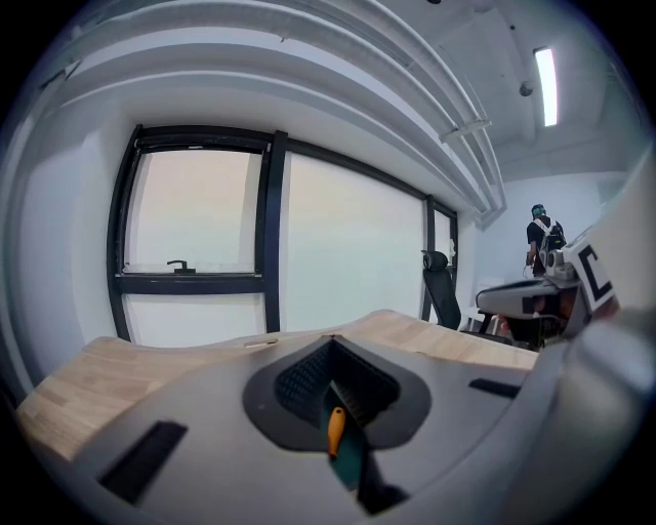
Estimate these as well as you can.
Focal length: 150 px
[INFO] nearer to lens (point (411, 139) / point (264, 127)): point (264, 127)
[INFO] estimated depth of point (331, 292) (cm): 102.9
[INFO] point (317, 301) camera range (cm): 98.1
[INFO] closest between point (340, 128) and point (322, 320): point (340, 128)
